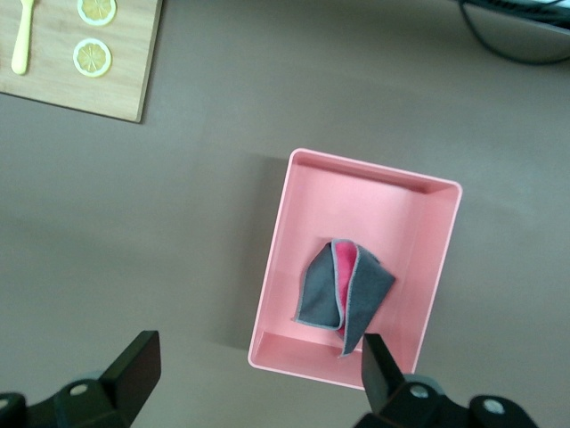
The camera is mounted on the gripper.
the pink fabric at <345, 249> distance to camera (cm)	56
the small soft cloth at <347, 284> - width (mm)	132
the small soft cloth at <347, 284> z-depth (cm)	56
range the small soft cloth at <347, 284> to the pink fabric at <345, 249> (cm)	6
